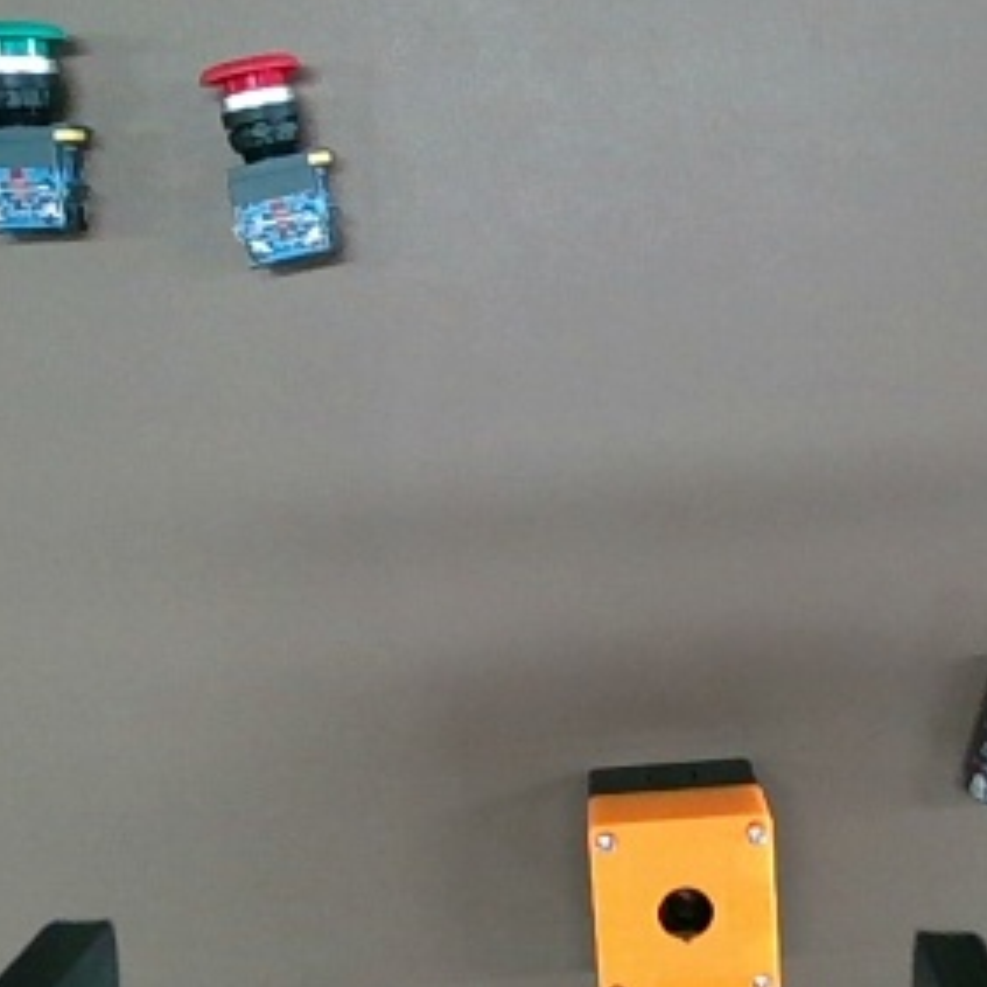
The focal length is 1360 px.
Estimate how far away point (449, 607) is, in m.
0.575
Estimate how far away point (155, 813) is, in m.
0.585
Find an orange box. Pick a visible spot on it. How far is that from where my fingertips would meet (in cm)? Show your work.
Where the fingertips would meet: at (528, 967), depth ≈ 16.4 cm
Orange box: at (684, 845), depth ≈ 53.4 cm
Forward = object depth - fingertip depth = 53.4 - 16.4 = 37.0 cm
Right of the fingertips ≈ 3.7 cm
Down from the fingertips ≈ 8.7 cm
Distance = √(forward² + right² + down²) = √(37.0² + 3.7² + 8.7²) = 38.2 cm
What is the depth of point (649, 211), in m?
0.552
